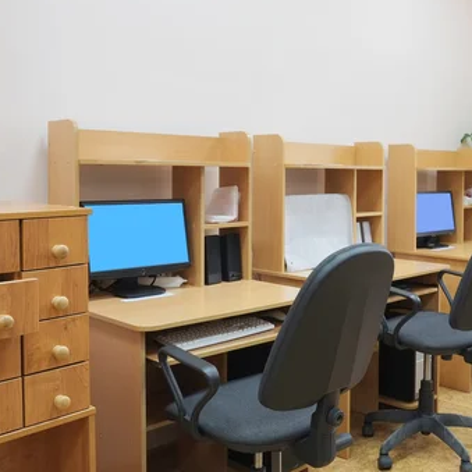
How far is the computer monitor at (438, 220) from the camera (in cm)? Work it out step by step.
Edge pixels: (435, 191), (435, 248)
Actual size ≈ 36.6 cm
Size in pixels = 248 - 191 = 57 px
Focal length ≈ 660 px
Distance from the camera = focal length × actual size / size in pixels = 660 × 36.6 / 57 = 423.8 cm
